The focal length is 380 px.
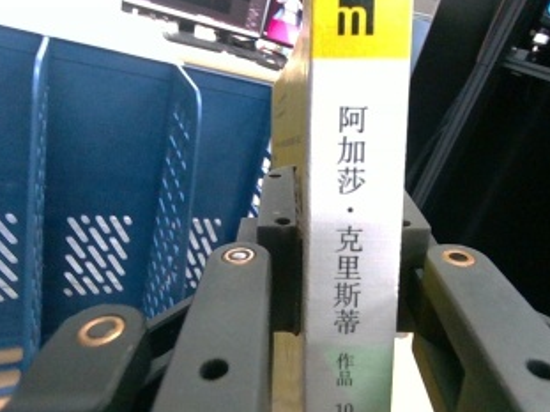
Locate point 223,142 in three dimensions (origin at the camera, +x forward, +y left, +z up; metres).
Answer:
(0.337, 0.044, 0.055)

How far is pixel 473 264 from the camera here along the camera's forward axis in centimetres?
7.2

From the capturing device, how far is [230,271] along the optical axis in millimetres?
73

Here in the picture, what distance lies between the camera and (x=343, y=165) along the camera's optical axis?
0.07 m

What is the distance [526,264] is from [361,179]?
158.6cm

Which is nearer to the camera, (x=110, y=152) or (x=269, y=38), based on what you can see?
(x=110, y=152)

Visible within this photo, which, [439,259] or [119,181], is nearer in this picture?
[439,259]

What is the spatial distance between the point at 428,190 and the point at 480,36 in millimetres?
618

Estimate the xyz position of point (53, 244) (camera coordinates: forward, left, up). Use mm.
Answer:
(327, 181, -32)

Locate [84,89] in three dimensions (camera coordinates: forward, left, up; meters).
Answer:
(0.273, 0.132, 0.081)

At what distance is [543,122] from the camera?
1260 millimetres

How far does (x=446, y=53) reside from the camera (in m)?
1.41

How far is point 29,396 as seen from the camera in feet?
0.16

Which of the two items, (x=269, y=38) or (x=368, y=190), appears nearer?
(x=368, y=190)

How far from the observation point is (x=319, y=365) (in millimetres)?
75

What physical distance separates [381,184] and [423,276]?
2.3cm

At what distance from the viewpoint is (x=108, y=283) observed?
369 mm

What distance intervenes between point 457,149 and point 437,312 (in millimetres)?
1627

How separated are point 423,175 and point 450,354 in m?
1.68

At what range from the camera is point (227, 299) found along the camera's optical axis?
0.07m

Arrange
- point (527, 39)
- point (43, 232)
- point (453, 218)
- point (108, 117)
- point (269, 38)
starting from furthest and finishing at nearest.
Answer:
point (269, 38) > point (453, 218) > point (527, 39) > point (43, 232) > point (108, 117)

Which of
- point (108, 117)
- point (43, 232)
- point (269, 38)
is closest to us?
point (108, 117)

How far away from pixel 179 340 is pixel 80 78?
0.27m
